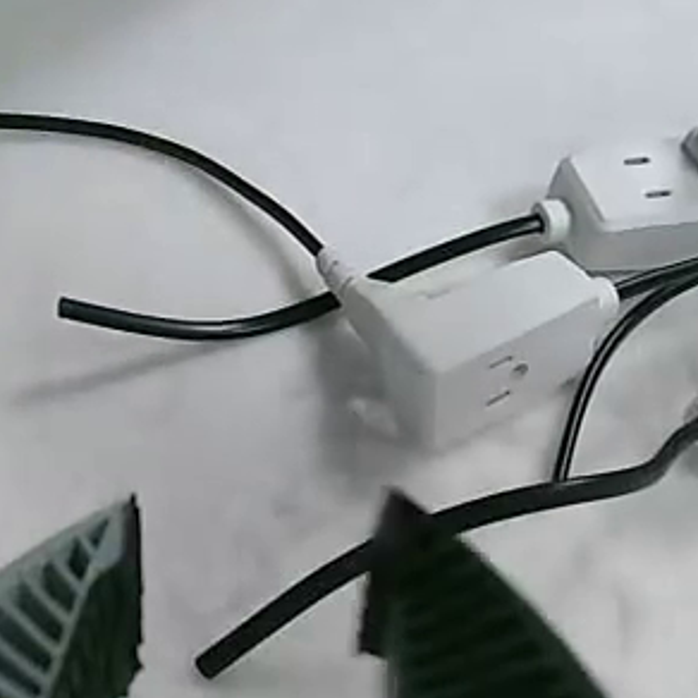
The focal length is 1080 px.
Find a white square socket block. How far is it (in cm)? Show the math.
Location: (641, 206)
Edge pixels: (653, 143), (666, 262)
Apparent span = √((666 − 653)² + (262 − 143)²) = 120 px
Real span ≈ 3.0 cm
Depth = focal length × real span / apparent span = 1080 × 3.0 / 120 = 27.0 cm
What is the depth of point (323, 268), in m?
0.274
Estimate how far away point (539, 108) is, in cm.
32.1
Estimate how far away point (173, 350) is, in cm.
27.7
